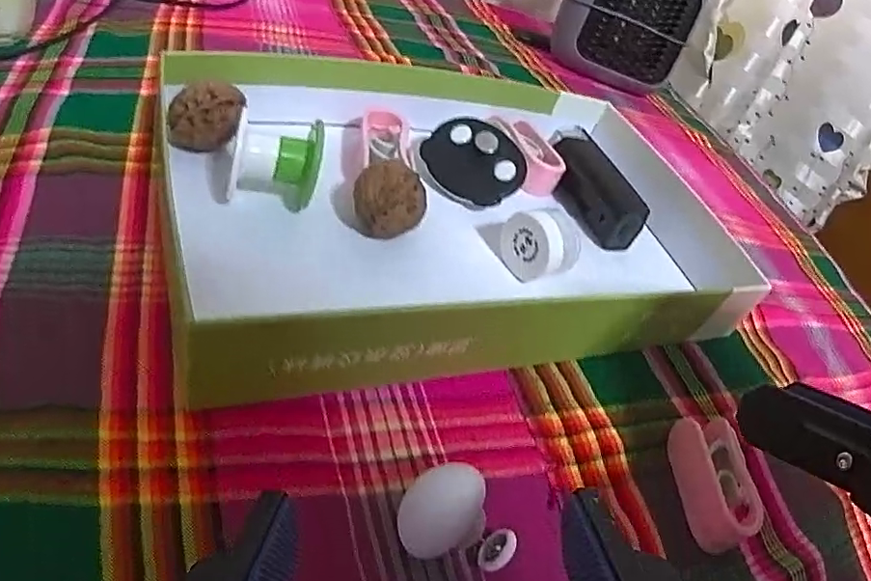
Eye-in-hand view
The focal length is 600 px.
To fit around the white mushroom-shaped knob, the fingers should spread 0.021 m.
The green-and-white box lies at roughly 0.169 m from the camera.
